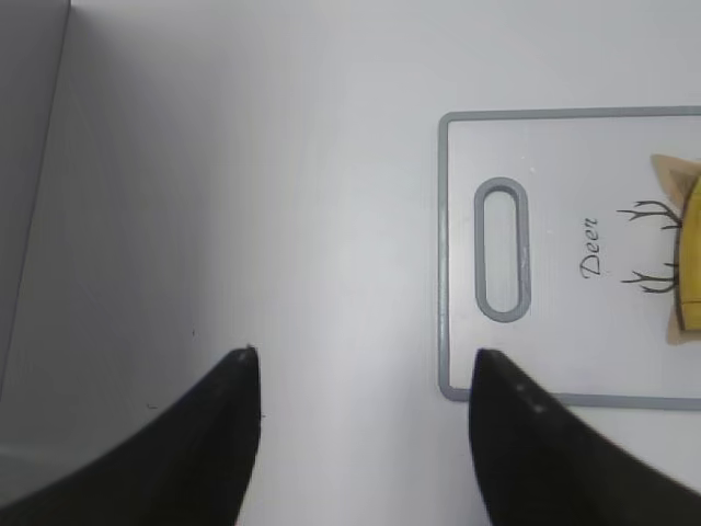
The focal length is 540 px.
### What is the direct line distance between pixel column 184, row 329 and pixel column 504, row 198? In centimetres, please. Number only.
28.0

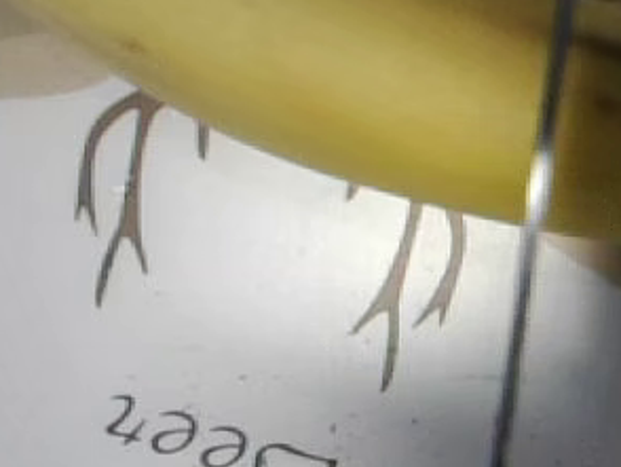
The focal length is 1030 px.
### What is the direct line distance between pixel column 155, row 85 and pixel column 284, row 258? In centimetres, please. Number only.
4.0

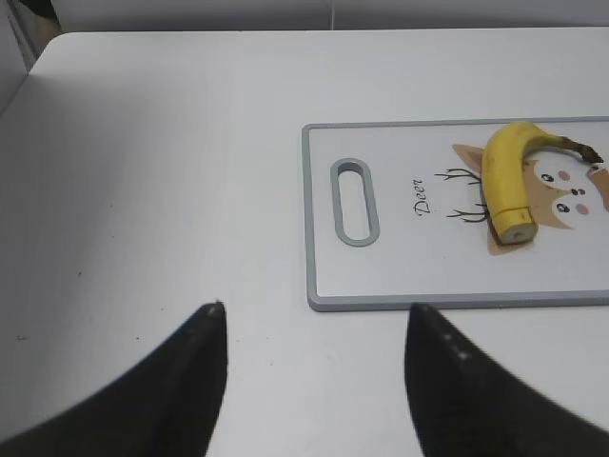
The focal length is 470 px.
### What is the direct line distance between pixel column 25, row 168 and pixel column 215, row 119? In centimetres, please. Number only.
20.4

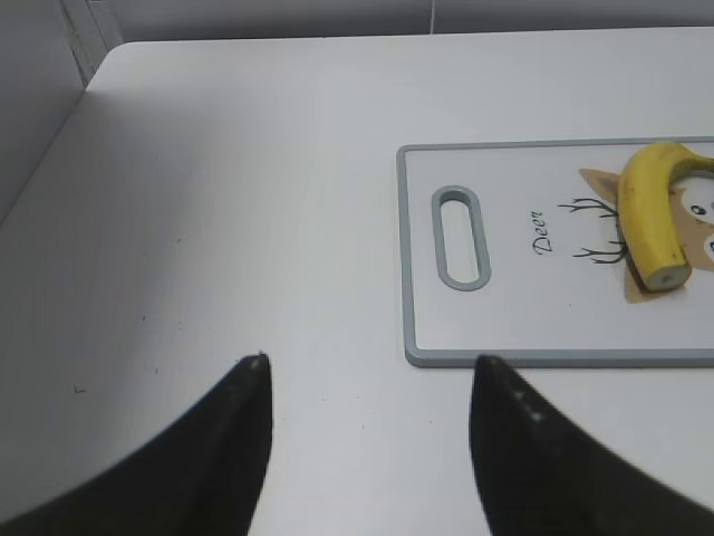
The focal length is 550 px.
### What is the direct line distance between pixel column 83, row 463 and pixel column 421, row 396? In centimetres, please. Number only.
22.1

